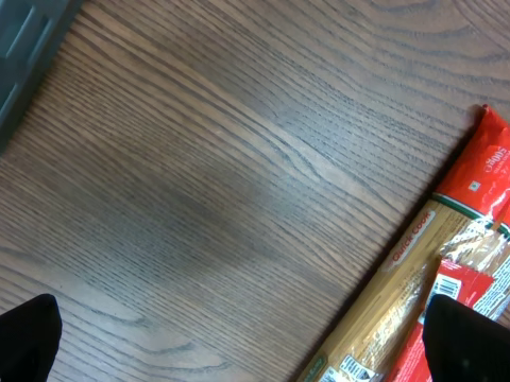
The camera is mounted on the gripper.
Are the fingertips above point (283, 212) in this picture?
no
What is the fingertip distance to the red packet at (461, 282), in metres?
0.177
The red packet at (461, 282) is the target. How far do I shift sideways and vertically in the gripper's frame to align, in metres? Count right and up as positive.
(0.136, -0.068)
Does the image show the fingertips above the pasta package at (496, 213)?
no
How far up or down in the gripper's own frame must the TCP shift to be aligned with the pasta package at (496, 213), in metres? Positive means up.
-0.031
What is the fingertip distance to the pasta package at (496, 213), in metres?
0.196
